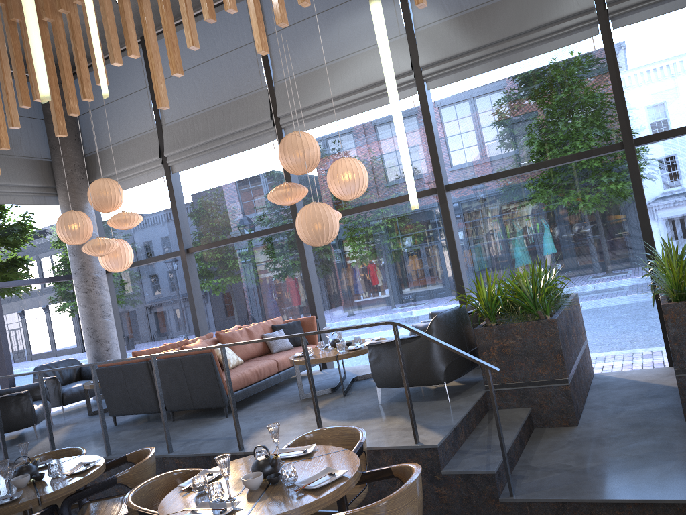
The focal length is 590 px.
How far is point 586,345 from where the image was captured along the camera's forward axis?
6354 mm

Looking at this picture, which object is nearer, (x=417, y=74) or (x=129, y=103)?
(x=417, y=74)

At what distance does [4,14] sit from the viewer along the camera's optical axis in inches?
248

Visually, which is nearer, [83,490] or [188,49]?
[83,490]

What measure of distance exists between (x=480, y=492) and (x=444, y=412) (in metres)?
0.93

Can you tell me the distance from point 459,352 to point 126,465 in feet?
10.8

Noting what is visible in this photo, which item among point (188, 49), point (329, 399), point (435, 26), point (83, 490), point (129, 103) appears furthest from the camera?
point (129, 103)

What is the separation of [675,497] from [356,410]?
8.67 feet

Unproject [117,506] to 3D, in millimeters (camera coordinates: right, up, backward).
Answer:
(-1631, -1801, -4299)

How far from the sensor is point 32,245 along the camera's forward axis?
34.7 feet

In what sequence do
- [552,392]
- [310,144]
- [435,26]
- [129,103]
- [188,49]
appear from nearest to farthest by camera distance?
[552,392]
[310,144]
[435,26]
[188,49]
[129,103]

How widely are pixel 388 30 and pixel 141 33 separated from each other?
403cm

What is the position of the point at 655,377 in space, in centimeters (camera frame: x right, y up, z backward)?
(308, -118, -585)

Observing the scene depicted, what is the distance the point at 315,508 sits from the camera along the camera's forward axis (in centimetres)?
279

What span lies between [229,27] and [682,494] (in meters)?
7.65

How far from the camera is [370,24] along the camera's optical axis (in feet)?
24.3

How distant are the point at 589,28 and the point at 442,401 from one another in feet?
13.9

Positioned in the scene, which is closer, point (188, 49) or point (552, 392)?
point (552, 392)

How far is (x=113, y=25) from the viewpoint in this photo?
5688 millimetres

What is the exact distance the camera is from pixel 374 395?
19.0ft

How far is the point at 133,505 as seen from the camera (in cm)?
330

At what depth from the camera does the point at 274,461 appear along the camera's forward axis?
3205mm

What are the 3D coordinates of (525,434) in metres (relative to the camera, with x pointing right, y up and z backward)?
(1.45, -1.40, -4.72)
